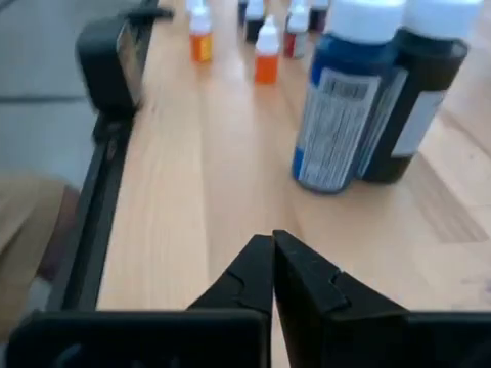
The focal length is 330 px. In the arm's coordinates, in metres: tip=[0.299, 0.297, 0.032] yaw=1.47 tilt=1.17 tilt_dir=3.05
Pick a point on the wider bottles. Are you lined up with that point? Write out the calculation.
Wider bottles: at (345, 92)
Spot straight below the gripper: (266, 302)
Error right in the image ≈ 0.036 m
Error up in the image ≈ 0.070 m
Image right, in the arm's axes = (cos(yaw), sin(yaw)) = (cos(1.47), sin(1.47)) = (0.101, 0.995)
Image up, in the arm's axes = (-sin(yaw), cos(yaw)) = (-0.995, 0.101)
Move = error right × image right + error up × image up = 0.036 × (0.101, 0.995) + 0.070 × (-0.995, 0.101) = (-0.066, 0.043) m
Target = tip + move = (0.299, 0.297) + (-0.066, 0.043) = (0.233, 0.340) m
Distance to move = √((-0.066)² + 0.043²) = 0.079 m
Lined up (within 0.02 m)? 0.079 ≥ 0.02, so no
